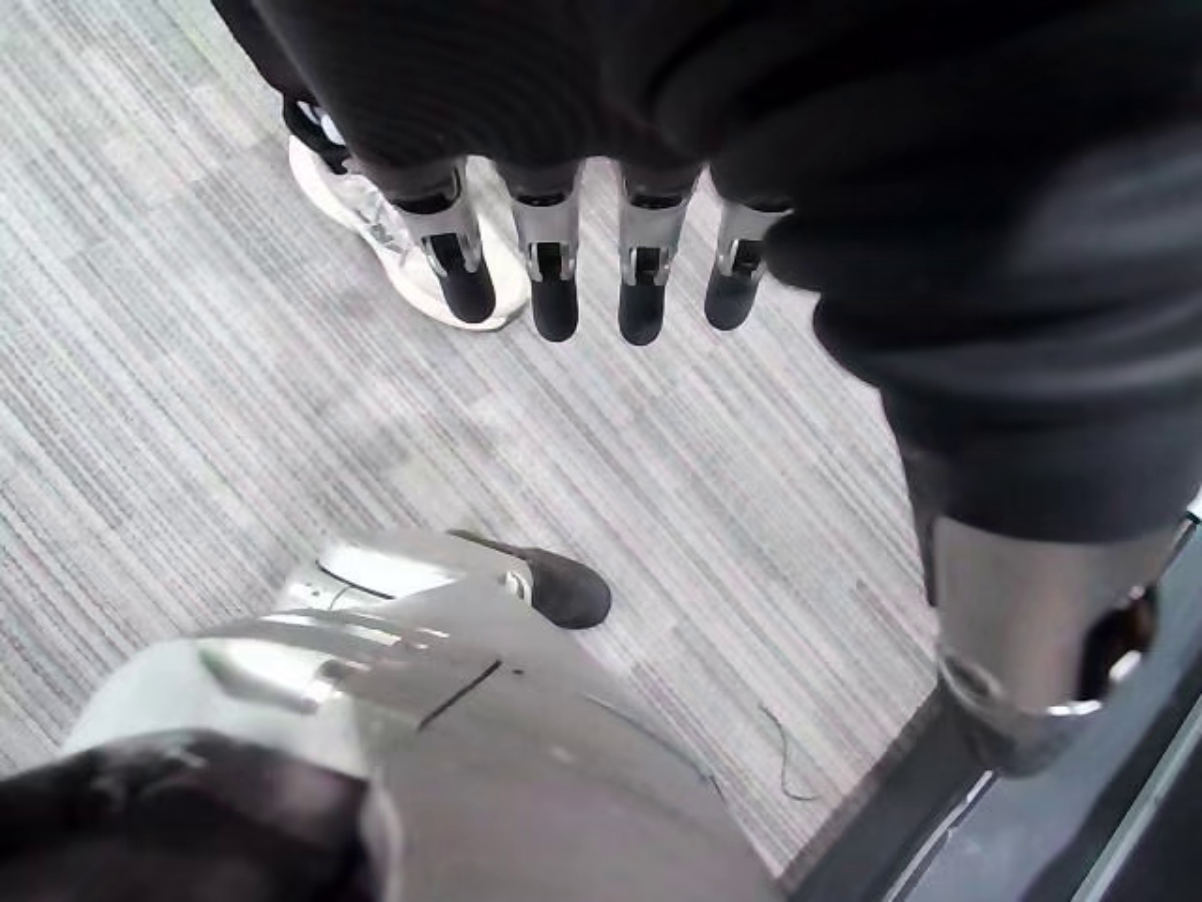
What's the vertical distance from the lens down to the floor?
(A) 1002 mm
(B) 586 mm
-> (B)
